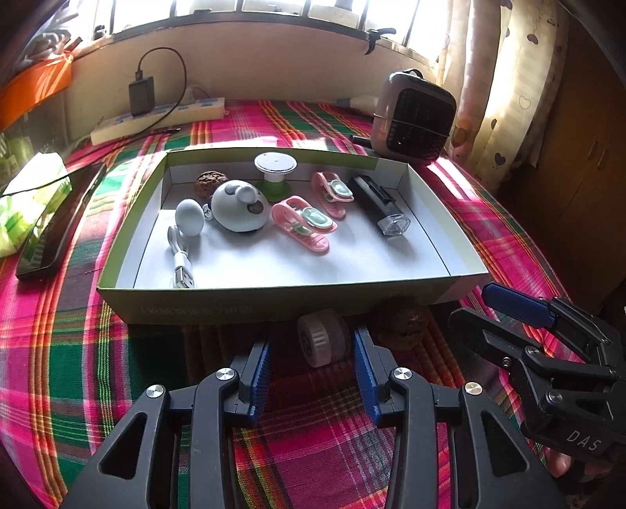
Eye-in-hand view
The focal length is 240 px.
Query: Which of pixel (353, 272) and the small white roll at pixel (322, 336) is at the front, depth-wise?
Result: small white roll at pixel (322, 336)
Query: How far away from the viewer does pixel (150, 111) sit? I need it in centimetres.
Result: 28.2
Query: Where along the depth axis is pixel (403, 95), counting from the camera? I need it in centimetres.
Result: 23.4
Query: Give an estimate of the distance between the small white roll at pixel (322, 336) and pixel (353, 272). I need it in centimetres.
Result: 6.9
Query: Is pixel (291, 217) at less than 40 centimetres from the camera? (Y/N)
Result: Y
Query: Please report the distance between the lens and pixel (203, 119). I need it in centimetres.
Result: 31.1
